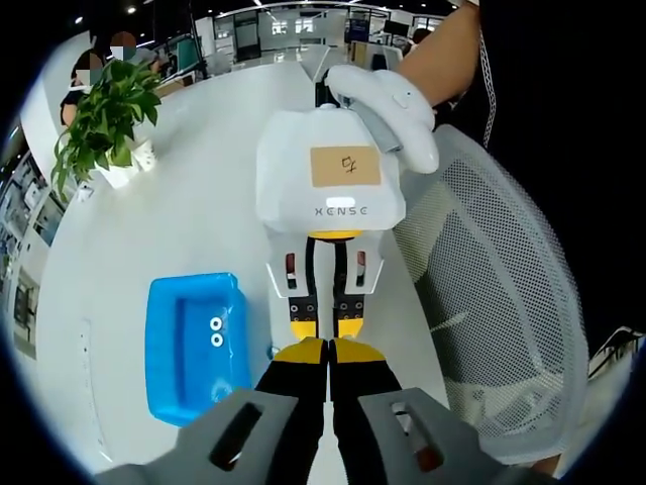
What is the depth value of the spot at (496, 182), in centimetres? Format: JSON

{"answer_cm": 18.1}

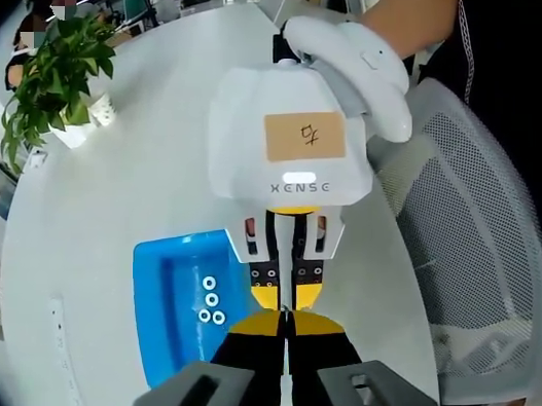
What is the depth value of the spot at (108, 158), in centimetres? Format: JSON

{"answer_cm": 35.1}

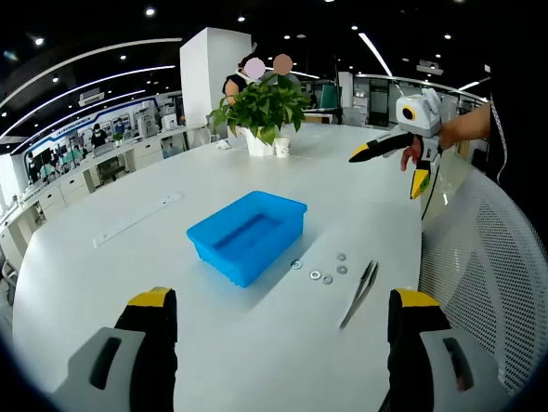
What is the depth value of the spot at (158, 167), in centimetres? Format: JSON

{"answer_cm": 83.4}

